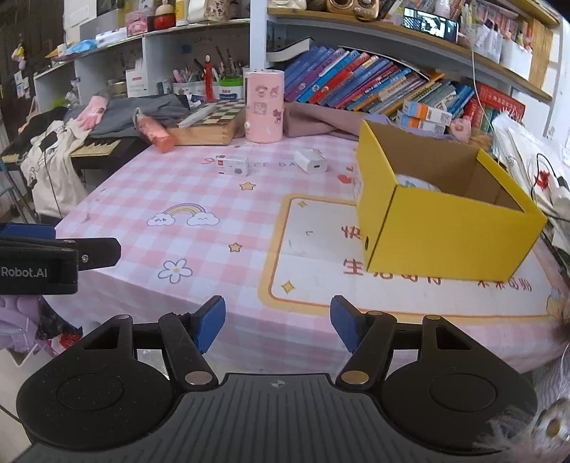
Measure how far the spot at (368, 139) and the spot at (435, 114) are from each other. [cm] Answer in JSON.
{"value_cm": 45.7}
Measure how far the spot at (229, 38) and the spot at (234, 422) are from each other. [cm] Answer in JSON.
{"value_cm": 106.6}
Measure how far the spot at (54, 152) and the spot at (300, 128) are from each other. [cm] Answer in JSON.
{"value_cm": 68.3}
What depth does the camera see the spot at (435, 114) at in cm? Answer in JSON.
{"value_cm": 58.4}
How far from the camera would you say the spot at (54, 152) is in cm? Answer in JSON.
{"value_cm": 52.7}
